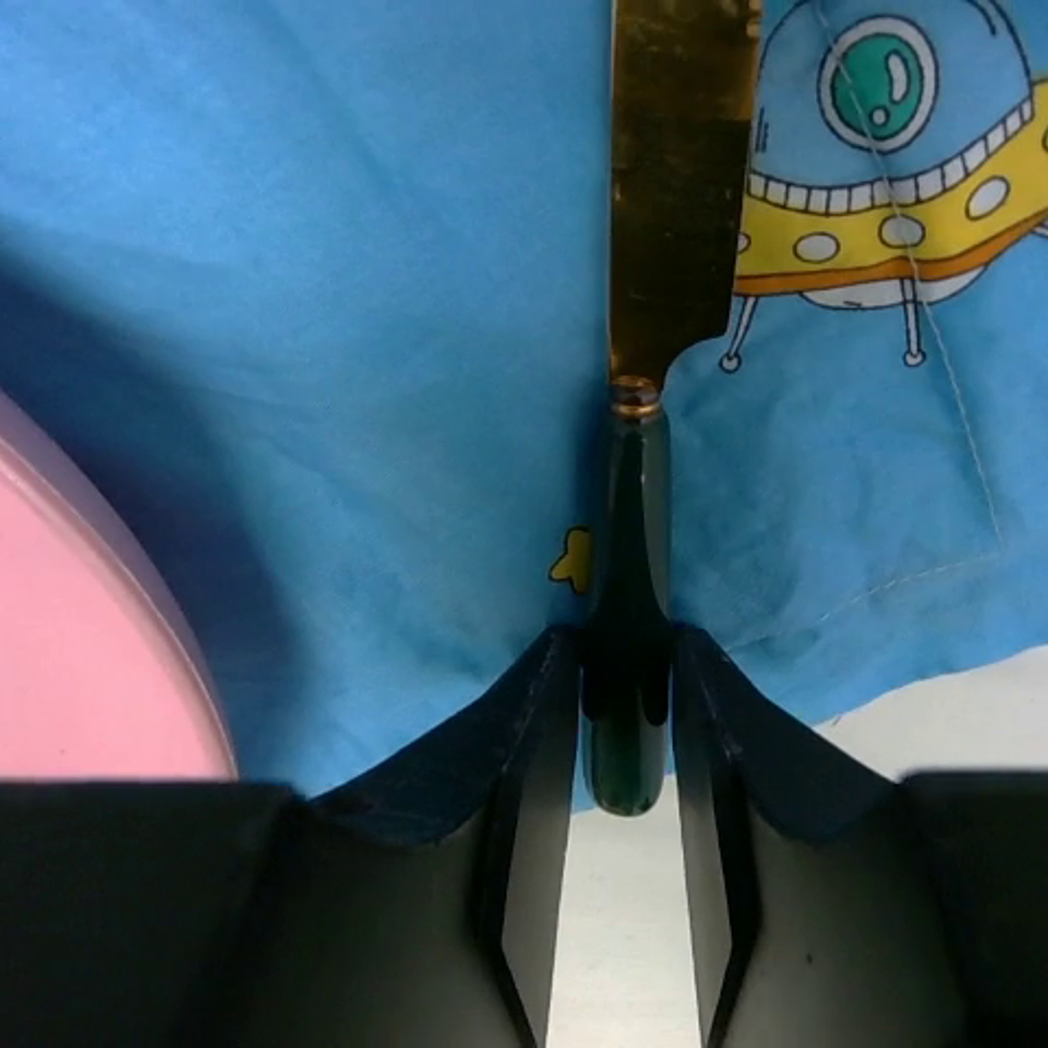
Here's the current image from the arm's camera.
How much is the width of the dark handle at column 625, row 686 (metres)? Side to side, the width of the dark handle at column 625, row 686 is about 0.011 metres.
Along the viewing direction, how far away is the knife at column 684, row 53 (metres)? The z-distance from the camera to the knife at column 684, row 53 is 0.091 metres.
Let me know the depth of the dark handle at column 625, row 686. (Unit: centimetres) The dark handle at column 625, row 686 is at a depth of 13.9 centimetres.
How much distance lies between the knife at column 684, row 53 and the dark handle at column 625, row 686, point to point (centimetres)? distance from the knife at column 684, row 53 to the dark handle at column 625, row 686 is roughly 9.0 centimetres
